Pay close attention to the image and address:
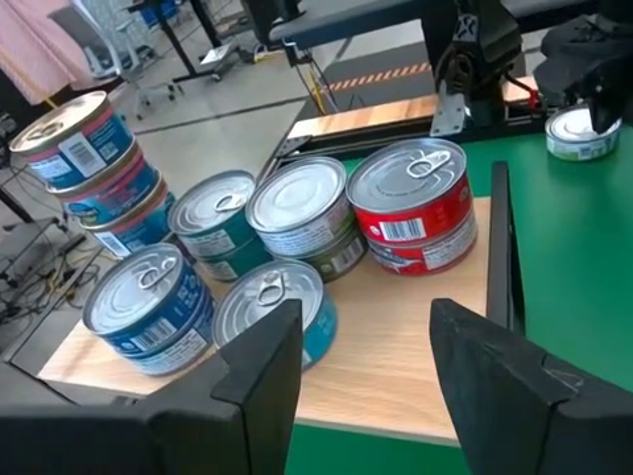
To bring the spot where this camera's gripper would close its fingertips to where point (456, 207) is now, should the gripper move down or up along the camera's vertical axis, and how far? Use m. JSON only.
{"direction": "up", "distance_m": 0.040}

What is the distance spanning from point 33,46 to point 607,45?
191.04 inches

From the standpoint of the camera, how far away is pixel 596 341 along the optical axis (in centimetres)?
37.0

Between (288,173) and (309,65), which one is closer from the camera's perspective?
(288,173)

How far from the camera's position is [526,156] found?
57.8cm

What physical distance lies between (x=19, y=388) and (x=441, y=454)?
2.350m

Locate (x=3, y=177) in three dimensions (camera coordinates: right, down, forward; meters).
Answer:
(-2.846, -0.545, 3.936)

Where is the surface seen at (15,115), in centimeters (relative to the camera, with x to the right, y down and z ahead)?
(-280.0, -113.4, 402.6)

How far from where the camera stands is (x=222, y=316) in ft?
1.042

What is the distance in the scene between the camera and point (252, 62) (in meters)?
4.312

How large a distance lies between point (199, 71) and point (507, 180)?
4524mm

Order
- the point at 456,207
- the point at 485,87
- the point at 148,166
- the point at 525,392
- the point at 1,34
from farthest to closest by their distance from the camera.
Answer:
the point at 1,34
the point at 485,87
the point at 148,166
the point at 456,207
the point at 525,392

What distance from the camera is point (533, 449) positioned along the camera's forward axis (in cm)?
6.1

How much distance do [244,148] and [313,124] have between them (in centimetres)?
217.4

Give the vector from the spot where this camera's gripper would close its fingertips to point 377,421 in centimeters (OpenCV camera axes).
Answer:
(2.3, 8.8, 14.0)

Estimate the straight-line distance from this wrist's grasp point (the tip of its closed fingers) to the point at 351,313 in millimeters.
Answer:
206

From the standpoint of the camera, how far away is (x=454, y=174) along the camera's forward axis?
0.279 metres

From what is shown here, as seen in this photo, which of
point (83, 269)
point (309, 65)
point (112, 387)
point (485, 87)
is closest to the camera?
point (112, 387)

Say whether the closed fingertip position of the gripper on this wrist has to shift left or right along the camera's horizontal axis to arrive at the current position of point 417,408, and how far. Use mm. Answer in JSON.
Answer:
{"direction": "right", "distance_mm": 45}

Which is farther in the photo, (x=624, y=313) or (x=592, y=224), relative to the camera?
(x=592, y=224)

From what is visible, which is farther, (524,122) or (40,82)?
(40,82)

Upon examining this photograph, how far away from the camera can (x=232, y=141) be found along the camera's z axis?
3.148 metres

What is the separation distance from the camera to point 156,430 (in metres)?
0.035

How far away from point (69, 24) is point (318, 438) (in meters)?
4.625

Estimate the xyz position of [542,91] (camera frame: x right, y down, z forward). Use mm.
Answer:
(233, -150, 432)

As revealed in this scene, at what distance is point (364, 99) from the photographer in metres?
2.699

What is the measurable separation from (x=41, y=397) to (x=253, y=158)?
5.680ft
